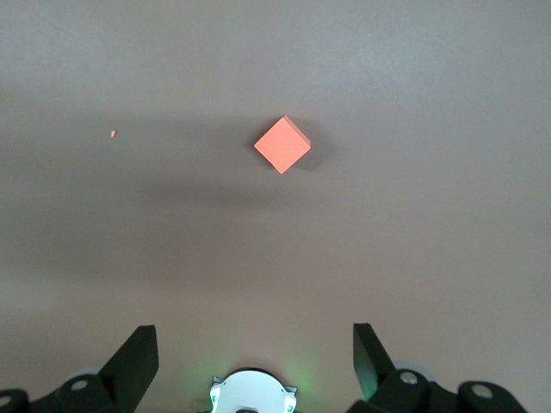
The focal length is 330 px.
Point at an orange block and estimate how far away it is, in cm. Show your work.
Location: (284, 144)
Edges: (268, 159), (299, 130)
Size in the image = √((299 − 268)² + (159 − 130)²) = 42 px
True size ≈ 6.2 cm
Depth = focal length × true size ÷ size in the image = 330 × 6.2 ÷ 42 = 48.7 cm
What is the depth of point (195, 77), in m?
0.524
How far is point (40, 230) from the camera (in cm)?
64.3
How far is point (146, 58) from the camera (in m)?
0.519
